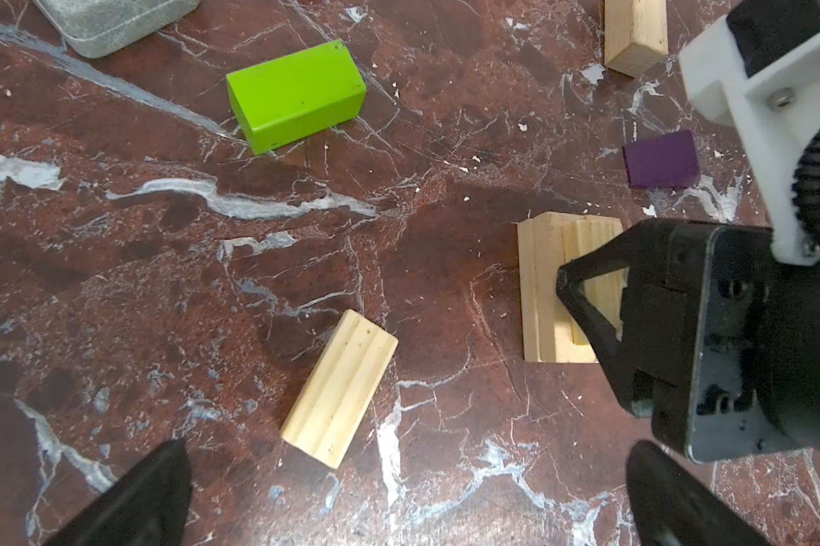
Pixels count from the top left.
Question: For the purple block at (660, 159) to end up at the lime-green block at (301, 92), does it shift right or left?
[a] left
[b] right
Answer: a

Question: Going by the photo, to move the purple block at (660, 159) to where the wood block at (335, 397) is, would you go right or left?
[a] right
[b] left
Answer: b

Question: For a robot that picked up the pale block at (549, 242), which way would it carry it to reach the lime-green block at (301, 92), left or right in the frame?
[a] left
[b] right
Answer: a

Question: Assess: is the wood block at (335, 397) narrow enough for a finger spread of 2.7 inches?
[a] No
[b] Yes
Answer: b

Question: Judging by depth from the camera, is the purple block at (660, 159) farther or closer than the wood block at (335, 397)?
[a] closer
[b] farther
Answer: b

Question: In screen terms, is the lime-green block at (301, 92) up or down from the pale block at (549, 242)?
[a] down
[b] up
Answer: b

